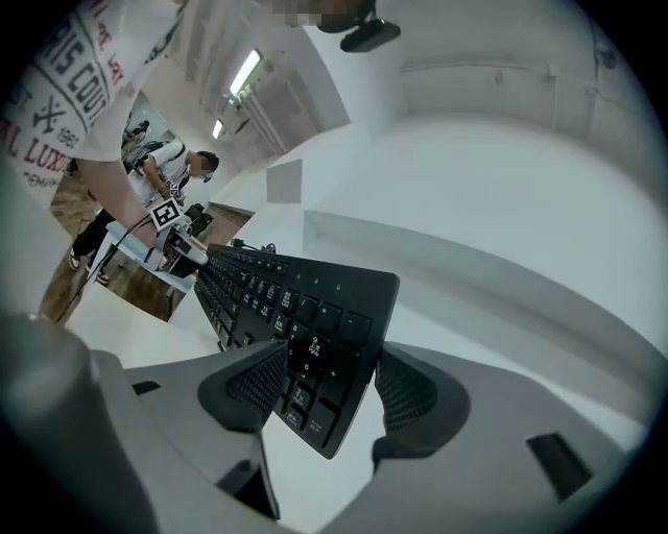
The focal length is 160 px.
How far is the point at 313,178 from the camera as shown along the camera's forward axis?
669 mm

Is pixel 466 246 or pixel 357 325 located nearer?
pixel 357 325

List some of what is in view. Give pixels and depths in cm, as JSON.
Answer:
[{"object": "keyboard", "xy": [292, 304], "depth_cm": 11.1}]

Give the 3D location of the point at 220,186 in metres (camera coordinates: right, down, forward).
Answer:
(-3.586, -2.477, 4.121)

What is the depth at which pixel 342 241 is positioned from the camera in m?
0.690

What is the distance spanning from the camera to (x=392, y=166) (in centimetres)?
59.7

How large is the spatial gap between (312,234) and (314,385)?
718mm

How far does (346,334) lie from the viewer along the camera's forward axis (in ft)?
0.305

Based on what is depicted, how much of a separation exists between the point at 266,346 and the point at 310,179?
718 mm

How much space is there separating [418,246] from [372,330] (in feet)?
1.322

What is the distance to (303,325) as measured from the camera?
0.105 m

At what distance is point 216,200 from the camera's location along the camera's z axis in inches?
112.73

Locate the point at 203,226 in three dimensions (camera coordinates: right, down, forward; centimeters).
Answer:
(-194.2, -54.9, 193.6)

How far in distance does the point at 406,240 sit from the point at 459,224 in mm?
149

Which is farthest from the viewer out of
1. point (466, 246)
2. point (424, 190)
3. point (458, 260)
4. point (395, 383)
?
point (424, 190)

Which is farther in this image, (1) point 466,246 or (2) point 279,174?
(2) point 279,174

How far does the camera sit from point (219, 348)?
540mm

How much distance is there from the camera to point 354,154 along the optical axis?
2.592 ft
